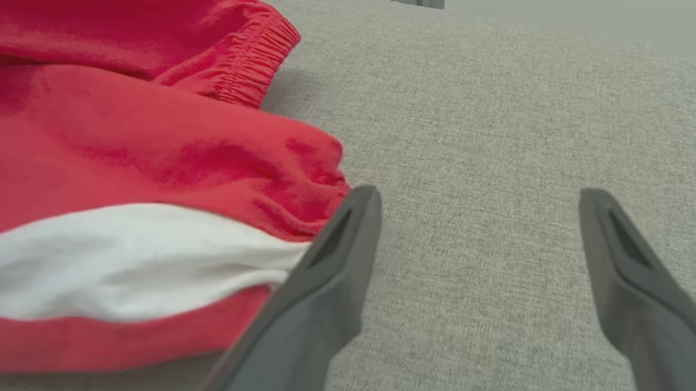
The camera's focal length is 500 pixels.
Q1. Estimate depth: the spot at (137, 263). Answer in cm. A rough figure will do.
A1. 14 cm

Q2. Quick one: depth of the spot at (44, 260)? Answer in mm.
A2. 144 mm

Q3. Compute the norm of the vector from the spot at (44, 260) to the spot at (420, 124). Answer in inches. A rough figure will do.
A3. 6 in

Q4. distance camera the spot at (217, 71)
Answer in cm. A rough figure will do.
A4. 23 cm

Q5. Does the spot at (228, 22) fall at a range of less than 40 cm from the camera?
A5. Yes

